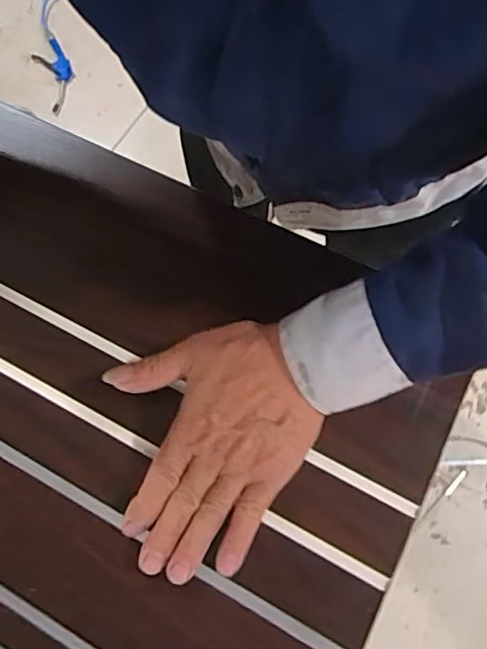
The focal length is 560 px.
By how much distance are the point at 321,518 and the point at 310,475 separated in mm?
28

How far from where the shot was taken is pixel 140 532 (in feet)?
1.240

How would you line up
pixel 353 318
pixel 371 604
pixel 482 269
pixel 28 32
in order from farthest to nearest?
pixel 28 32 → pixel 371 604 → pixel 353 318 → pixel 482 269

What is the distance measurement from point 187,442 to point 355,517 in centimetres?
12.4

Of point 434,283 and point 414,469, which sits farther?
point 414,469

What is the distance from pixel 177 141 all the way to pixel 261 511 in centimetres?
124.2

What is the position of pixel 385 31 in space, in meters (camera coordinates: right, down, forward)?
(0.055, -0.113, 0.212)

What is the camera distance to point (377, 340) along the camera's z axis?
327 millimetres

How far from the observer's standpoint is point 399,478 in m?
0.393

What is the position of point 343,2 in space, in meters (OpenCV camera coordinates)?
(0.038, -0.121, 0.207)

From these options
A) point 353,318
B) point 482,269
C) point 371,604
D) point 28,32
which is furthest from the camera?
point 28,32

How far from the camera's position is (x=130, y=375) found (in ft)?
1.255

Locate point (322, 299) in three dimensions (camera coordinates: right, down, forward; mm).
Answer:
(49, -16, 349)

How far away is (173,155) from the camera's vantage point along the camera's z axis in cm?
144.6

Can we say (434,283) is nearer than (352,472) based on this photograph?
Yes

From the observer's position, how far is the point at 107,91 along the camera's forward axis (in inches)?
59.79

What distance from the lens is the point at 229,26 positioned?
255 millimetres

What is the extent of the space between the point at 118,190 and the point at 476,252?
0.292 metres

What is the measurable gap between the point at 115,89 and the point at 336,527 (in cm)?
145.0

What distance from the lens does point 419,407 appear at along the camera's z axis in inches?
16.06

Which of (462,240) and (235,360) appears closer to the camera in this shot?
(462,240)

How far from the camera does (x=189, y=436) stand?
366mm

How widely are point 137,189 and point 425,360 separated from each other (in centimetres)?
27.4
